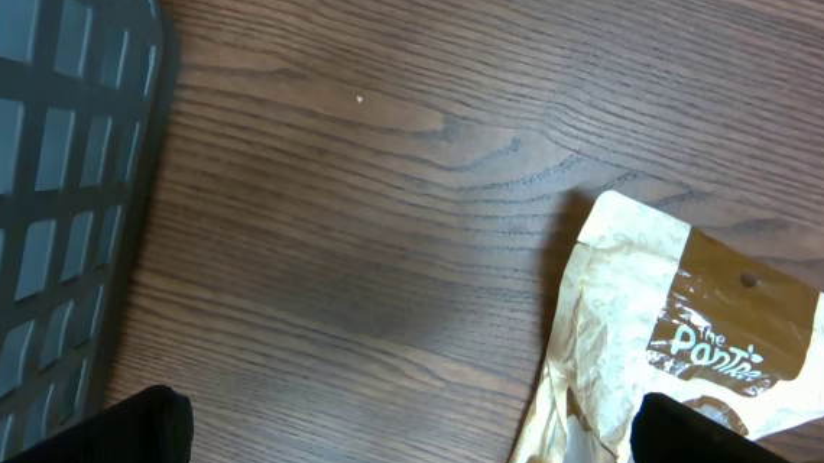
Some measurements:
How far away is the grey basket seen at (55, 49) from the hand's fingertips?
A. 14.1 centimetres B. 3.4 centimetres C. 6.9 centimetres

A

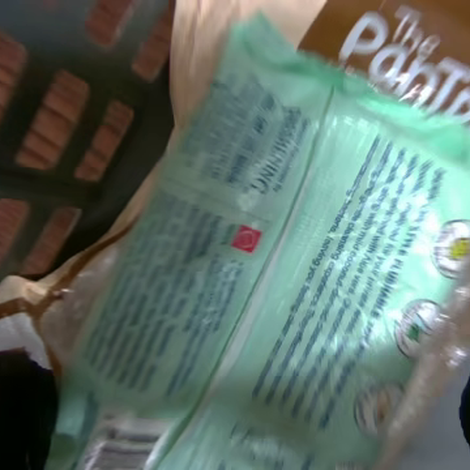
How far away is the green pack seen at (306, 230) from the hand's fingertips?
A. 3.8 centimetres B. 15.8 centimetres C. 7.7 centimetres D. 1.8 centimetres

A

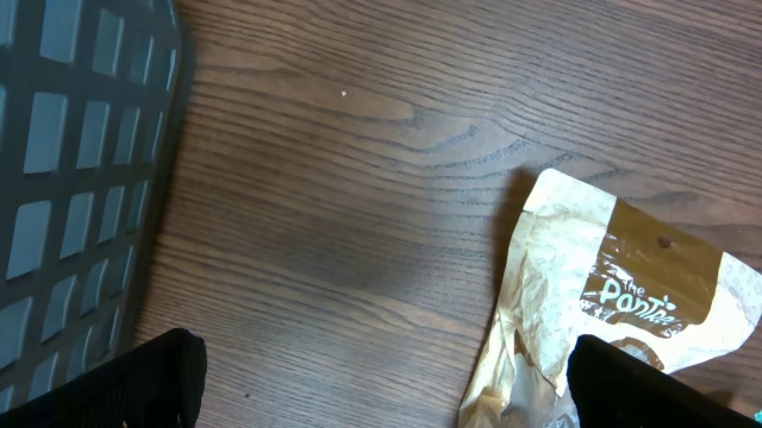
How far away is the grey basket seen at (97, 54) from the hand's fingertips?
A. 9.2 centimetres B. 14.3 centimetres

B

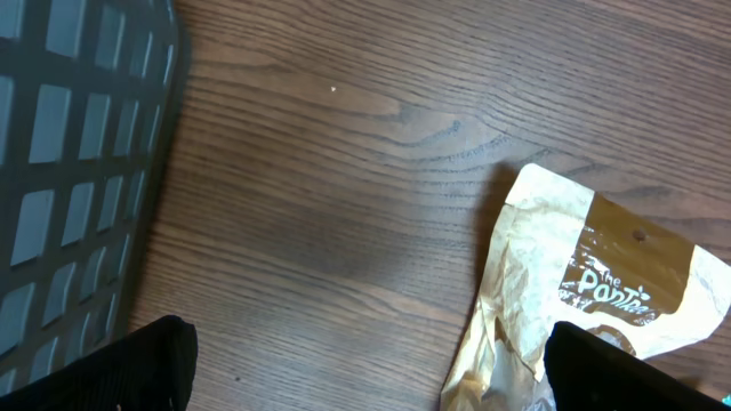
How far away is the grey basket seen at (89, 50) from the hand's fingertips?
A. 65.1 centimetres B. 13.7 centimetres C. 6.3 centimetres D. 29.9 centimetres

B

